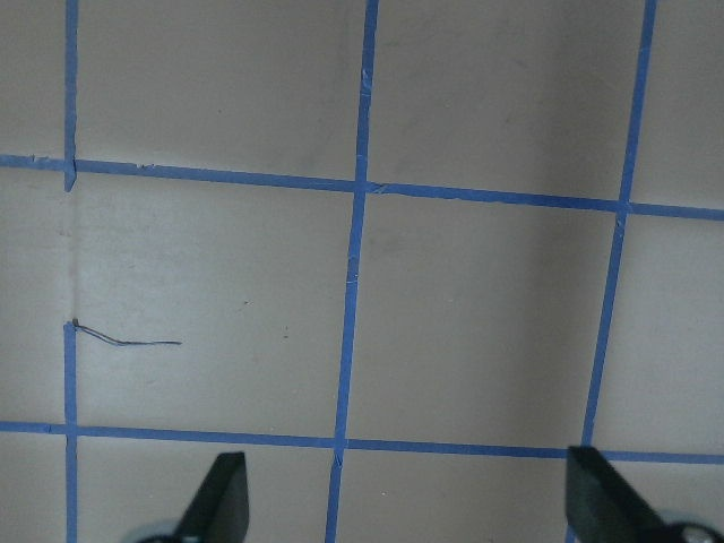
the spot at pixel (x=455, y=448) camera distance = 0.508m
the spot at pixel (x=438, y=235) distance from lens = 0.474m
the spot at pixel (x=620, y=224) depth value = 0.481m
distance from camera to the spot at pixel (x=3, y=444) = 0.484m
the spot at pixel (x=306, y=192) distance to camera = 0.461m
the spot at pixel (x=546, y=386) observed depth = 0.503m
